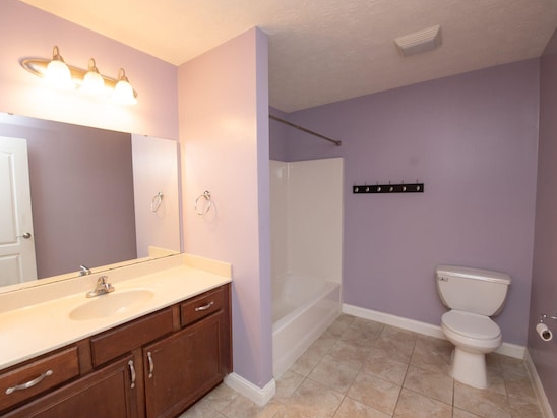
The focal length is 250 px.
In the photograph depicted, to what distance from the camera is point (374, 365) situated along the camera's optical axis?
6.77ft

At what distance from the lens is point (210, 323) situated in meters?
1.61

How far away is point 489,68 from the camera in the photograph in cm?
213

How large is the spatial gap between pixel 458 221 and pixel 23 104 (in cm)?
322

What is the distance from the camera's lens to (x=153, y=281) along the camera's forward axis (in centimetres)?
168

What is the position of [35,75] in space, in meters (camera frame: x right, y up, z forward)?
(-1.32, 0.72, 1.29)

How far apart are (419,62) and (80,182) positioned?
8.58 ft

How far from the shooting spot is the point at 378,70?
7.03 ft

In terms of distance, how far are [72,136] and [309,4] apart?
62.1 inches

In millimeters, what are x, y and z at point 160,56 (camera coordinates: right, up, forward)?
(-877, 1124, 1792)

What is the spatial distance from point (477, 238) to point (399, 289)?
2.73ft

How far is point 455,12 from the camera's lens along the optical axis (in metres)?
1.48

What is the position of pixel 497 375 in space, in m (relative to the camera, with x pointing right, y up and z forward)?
(1.64, -1.25, 1.96)

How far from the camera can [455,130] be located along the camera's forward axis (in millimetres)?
2276

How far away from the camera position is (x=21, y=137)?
1.29m

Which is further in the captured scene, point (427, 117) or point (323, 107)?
point (323, 107)

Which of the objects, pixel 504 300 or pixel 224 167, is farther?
pixel 504 300

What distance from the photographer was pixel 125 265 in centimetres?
167

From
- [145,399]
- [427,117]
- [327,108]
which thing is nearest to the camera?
[145,399]

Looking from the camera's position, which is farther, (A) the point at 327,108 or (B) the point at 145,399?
(A) the point at 327,108

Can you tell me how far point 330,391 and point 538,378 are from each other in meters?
1.41

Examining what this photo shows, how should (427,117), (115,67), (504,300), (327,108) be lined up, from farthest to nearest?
(327,108) → (427,117) → (504,300) → (115,67)

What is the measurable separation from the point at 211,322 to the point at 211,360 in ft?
0.84
